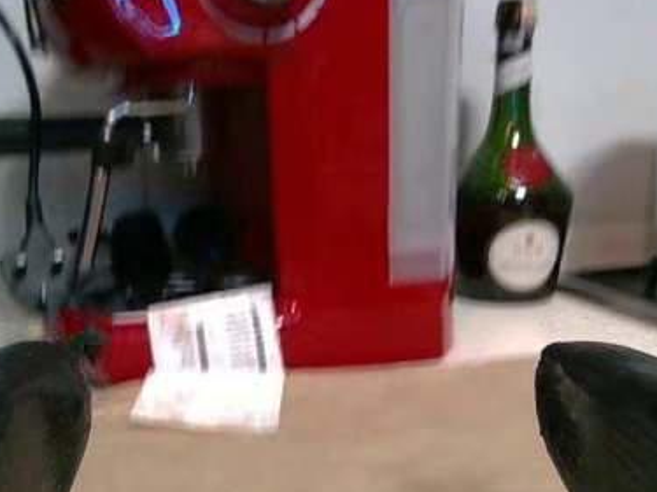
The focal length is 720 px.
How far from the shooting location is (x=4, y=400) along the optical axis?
71mm

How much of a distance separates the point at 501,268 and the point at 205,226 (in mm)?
233

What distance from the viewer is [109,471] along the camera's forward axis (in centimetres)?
28.9

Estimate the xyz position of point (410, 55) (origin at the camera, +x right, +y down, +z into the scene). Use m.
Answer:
(0.045, -0.107, 0.412)

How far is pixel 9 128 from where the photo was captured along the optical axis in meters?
0.431

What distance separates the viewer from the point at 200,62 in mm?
390

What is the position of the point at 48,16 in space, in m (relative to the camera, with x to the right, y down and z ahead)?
(-0.157, -0.128, 0.390)

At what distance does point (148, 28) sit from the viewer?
367 mm

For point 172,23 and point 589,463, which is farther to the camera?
point 172,23

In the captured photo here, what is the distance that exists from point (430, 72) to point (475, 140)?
261 millimetres

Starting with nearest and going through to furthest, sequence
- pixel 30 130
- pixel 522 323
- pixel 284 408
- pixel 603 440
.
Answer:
pixel 603 440, pixel 284 408, pixel 30 130, pixel 522 323

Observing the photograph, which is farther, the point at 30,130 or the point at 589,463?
the point at 30,130

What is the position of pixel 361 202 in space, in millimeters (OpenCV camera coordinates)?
(18, -25, 414)

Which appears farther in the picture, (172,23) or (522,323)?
(522,323)

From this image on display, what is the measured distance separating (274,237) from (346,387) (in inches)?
3.72

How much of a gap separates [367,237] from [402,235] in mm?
23

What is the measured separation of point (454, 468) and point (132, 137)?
0.242 meters

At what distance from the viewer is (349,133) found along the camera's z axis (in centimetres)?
40.6

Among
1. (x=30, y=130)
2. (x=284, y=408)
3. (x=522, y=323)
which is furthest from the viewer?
(x=522, y=323)

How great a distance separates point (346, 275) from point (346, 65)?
0.118 meters

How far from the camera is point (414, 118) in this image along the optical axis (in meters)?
0.419

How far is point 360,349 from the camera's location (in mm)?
422

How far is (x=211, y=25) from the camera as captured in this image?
14.79 inches
